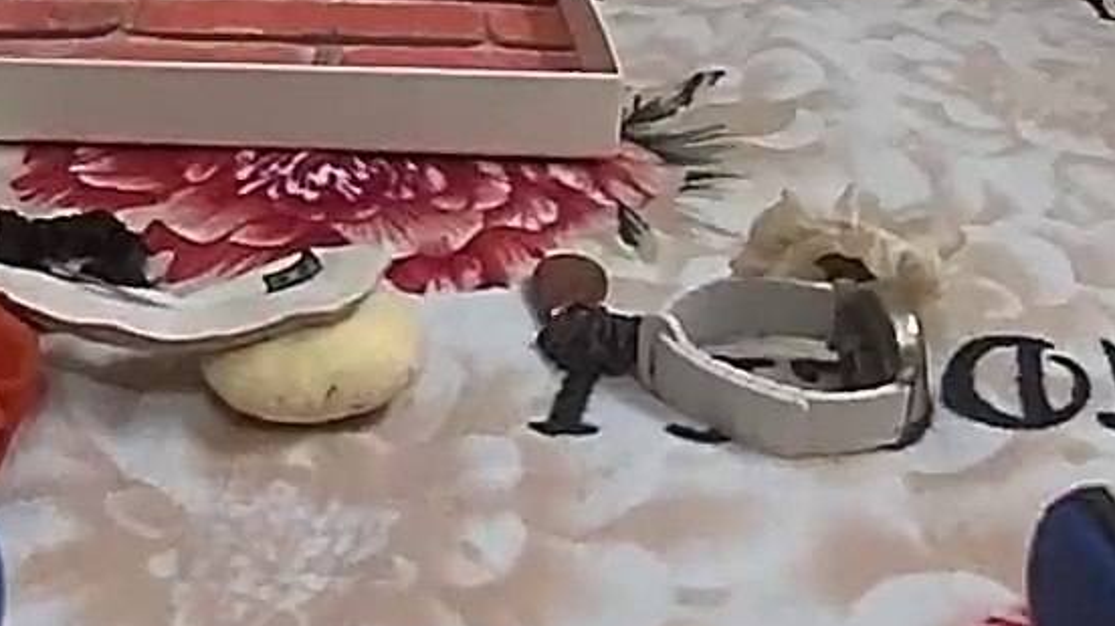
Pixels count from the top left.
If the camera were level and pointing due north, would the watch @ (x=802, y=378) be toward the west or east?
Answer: east
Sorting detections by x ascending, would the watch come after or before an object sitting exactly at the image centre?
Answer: after
